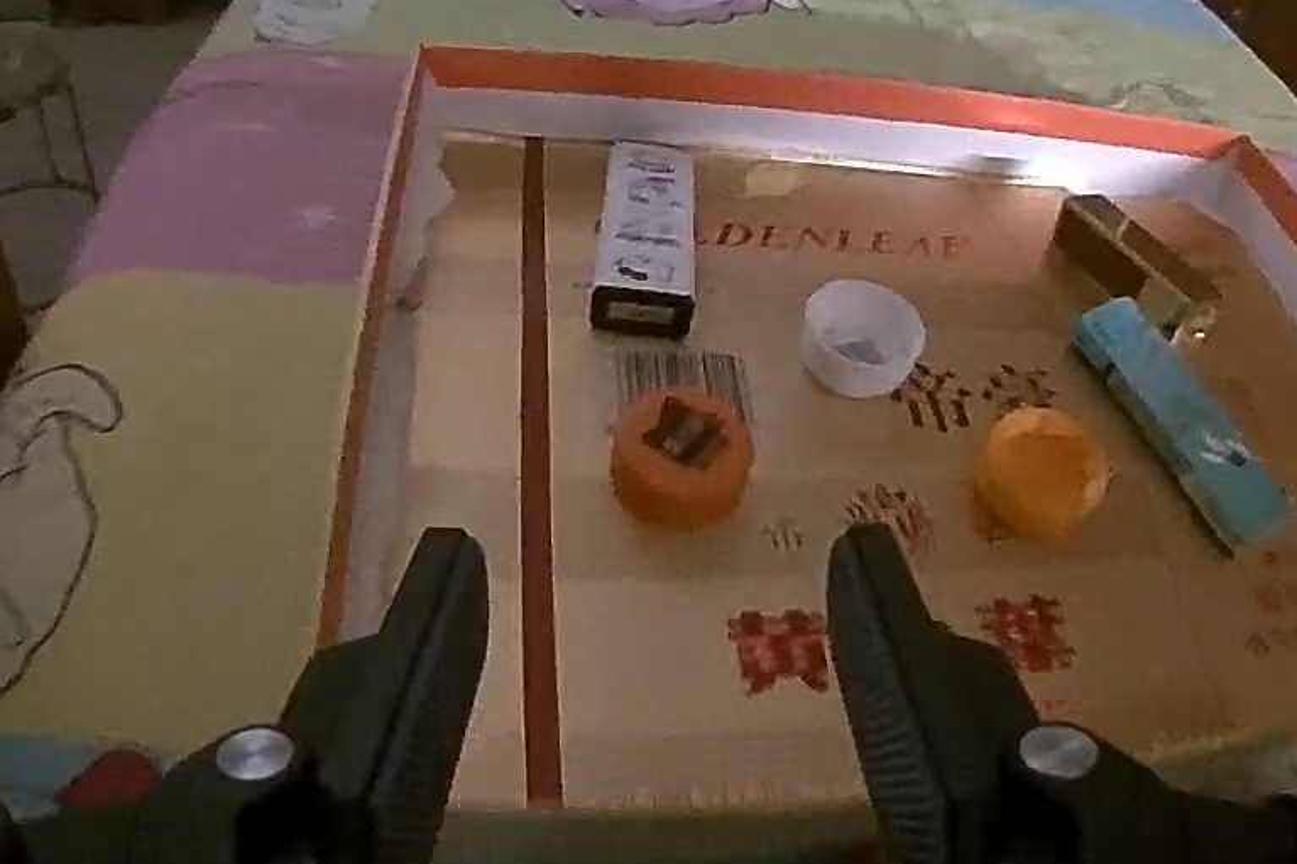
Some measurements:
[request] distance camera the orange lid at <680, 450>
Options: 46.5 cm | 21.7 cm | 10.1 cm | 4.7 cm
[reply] 21.7 cm
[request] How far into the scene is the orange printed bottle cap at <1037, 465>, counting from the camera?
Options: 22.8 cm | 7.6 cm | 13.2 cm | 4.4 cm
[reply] 22.8 cm
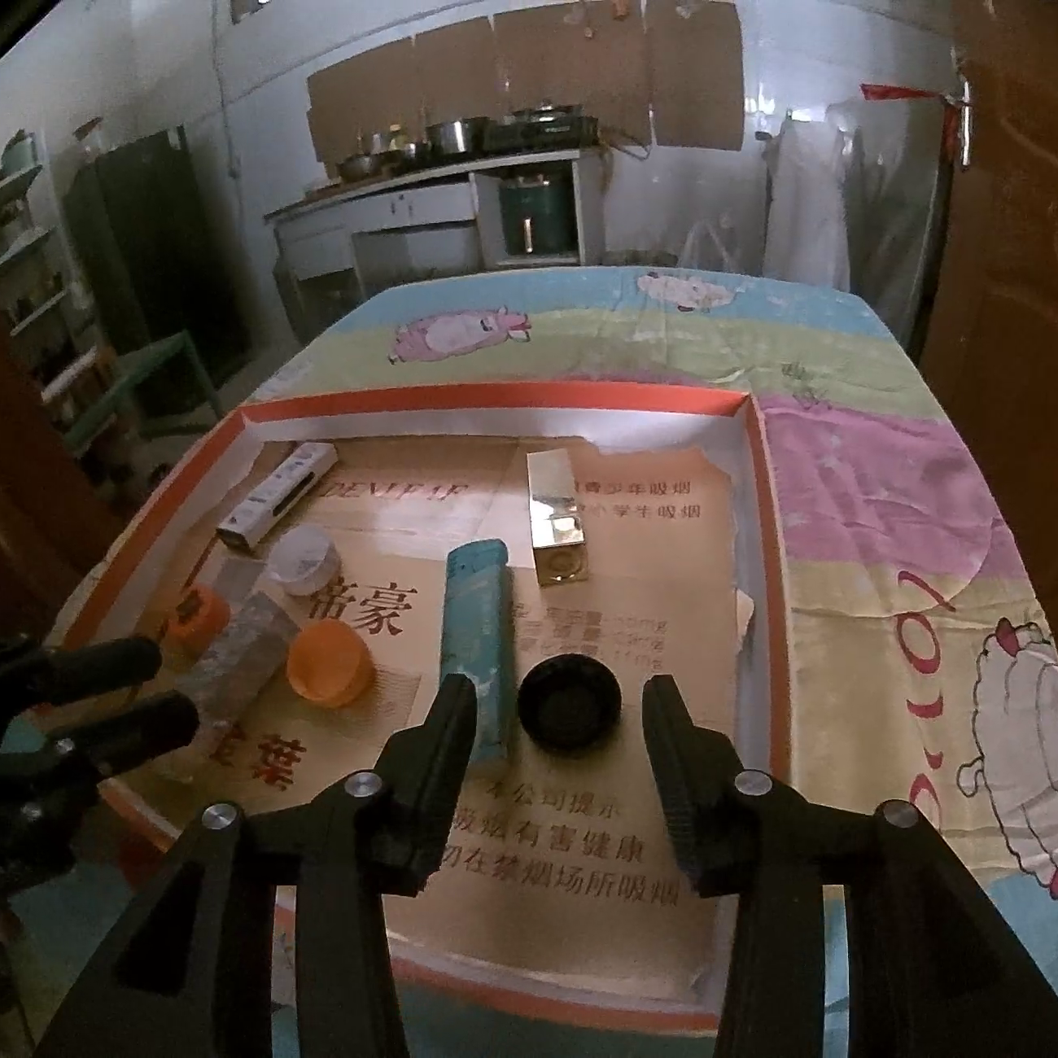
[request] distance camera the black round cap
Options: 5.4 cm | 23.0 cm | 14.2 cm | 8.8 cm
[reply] 14.2 cm
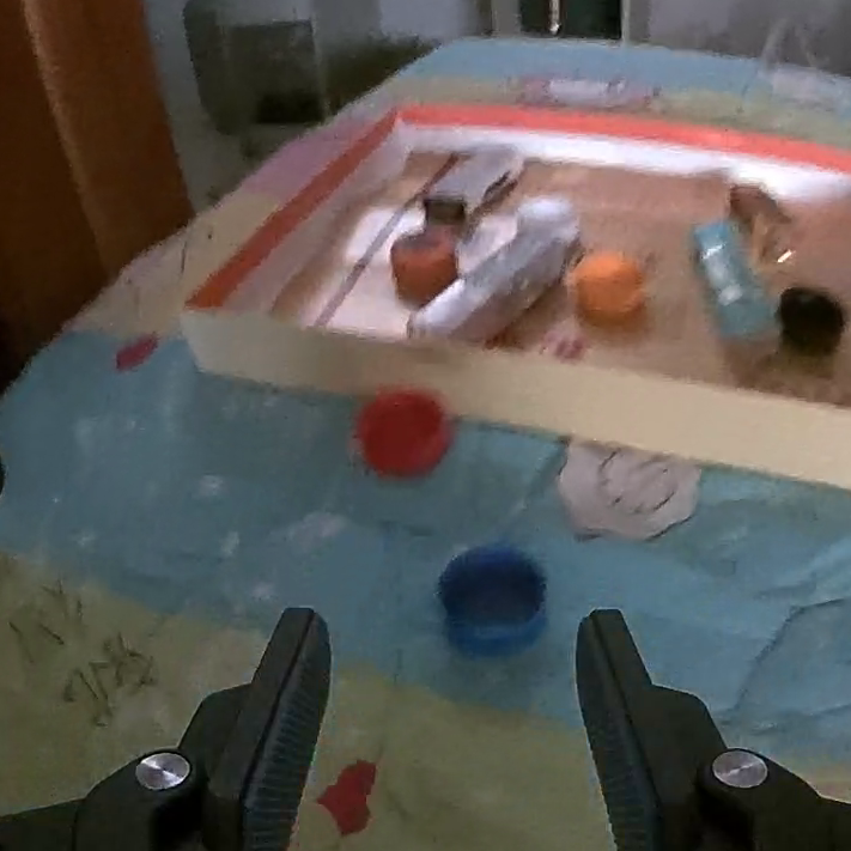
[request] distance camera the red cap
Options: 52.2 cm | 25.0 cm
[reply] 25.0 cm
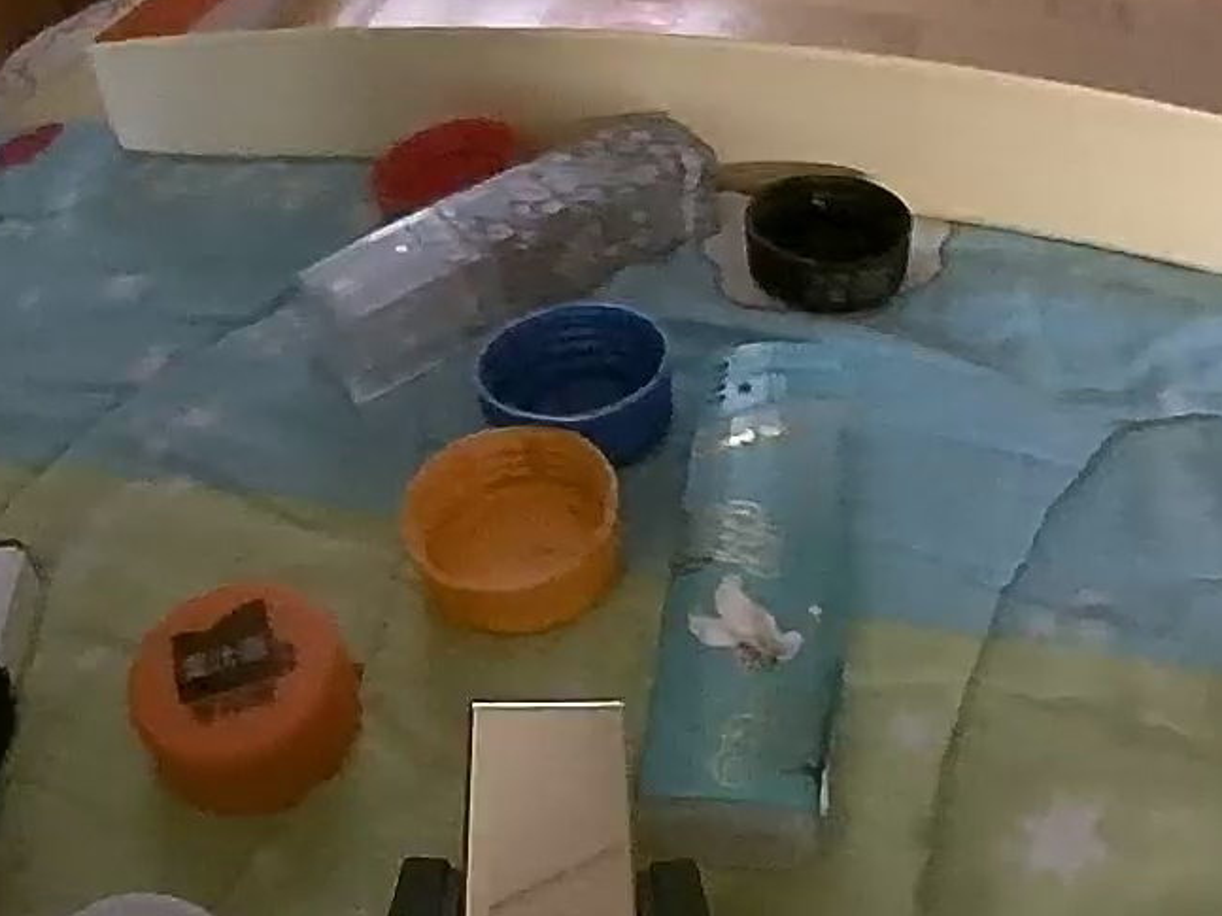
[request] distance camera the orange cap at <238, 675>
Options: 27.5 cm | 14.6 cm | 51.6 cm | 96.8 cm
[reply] 14.6 cm
